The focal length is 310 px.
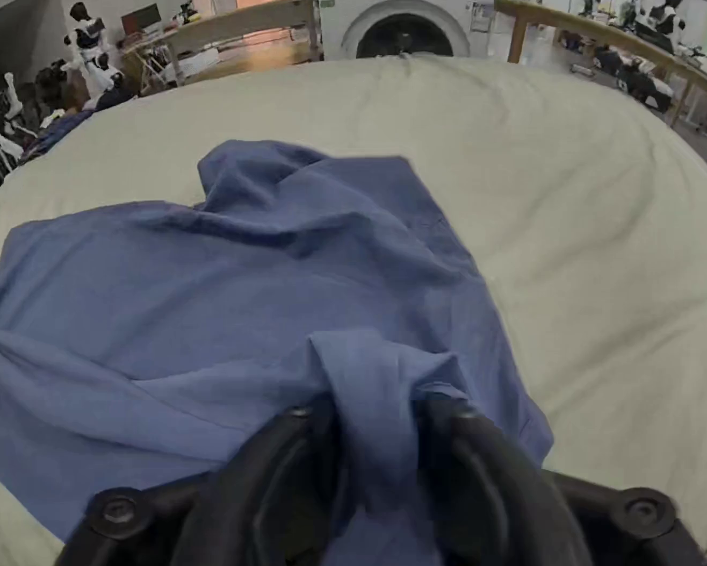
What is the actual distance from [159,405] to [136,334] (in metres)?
0.070

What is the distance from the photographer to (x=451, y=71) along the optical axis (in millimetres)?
455

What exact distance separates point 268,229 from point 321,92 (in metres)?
0.316

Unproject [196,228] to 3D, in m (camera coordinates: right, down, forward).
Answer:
(-0.151, -0.050, 0.267)

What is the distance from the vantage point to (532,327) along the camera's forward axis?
0.168m

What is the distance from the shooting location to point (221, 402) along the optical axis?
18.3 cm

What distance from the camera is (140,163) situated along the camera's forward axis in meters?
0.361

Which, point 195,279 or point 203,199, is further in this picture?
point 203,199

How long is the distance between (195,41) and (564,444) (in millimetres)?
1634

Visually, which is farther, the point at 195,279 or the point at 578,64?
the point at 578,64

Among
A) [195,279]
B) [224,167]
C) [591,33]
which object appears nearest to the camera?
[195,279]

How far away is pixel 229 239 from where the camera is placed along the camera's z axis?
10.25 inches

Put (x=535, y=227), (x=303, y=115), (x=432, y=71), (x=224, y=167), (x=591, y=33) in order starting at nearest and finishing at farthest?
(x=535, y=227) < (x=224, y=167) < (x=303, y=115) < (x=432, y=71) < (x=591, y=33)

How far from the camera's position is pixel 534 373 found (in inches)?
5.98

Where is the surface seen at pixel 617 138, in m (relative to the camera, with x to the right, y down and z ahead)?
(0.393, -0.212, 0.306)

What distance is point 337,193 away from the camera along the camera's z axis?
0.849 ft

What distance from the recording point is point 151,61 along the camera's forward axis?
9.004ft

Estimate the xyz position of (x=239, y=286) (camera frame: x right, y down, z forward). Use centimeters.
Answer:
(-9.2, 0.3, 23.6)

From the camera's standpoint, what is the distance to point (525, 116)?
0.334 meters

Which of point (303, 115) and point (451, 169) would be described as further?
point (303, 115)

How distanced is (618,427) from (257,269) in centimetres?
28.1

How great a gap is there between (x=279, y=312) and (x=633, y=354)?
0.834 feet

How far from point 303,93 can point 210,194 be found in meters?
0.272
